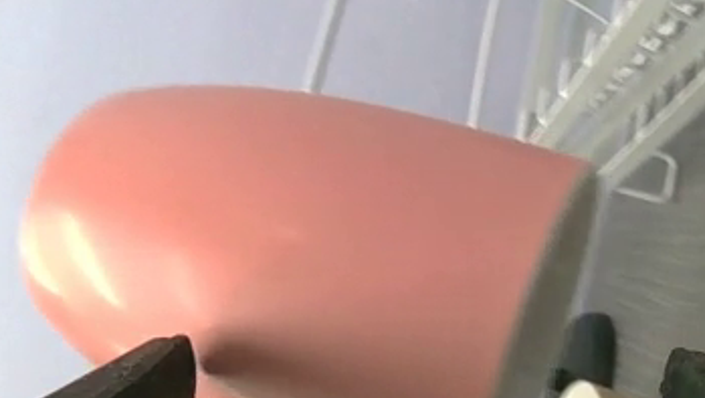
> From this vantage point, how far off is the spot at [192, 267] (meters)? Leave out the unit.
0.154
> What is the distance between the camera and the spot at [691, 261] (meters)? Leave out the unit.
0.501
> how far between the spot at [691, 261] and the spot at [71, 213]
Answer in meters. Leave out the unit.
0.419
> Identify whichever of the spot at [41, 388] and the spot at [104, 156] lies farther from the camera.
spot at [41, 388]
> How far is the spot at [41, 388] from the spot at [79, 184] (meters)? Leave out the unit.
0.636
> Answer this for the image: the spot at [79, 184] closer to the camera than the spot at [552, 13]?
yes
> For this image, determine the depth of the spot at [71, 213]. Answer in meters. Leave out the unit.
0.170
